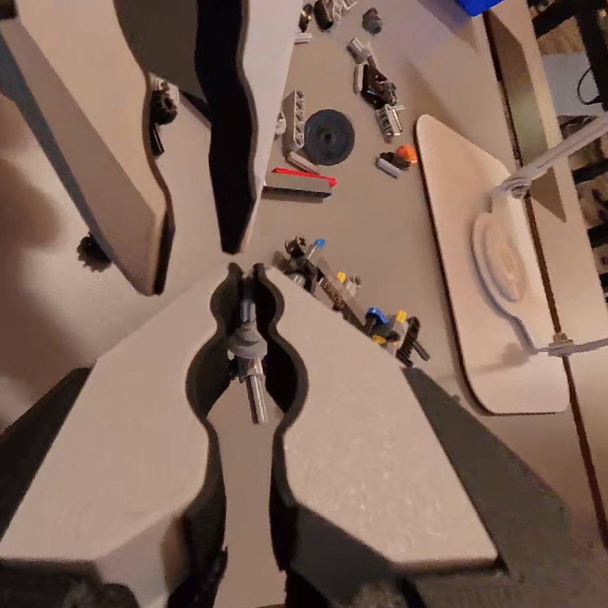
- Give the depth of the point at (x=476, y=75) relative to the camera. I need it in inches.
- Somewhere near 21.2 in.
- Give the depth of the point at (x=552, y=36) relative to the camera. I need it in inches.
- Somewhere near 152.7 in.
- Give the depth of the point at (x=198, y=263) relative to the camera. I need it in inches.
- Somewhere near 8.3 in.
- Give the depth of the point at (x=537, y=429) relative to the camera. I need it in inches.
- Somewhere near 15.8 in.
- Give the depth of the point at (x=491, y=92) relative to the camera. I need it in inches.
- Somewhere near 21.8 in.
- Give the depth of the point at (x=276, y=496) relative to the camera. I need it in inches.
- Somewhere near 2.9 in.
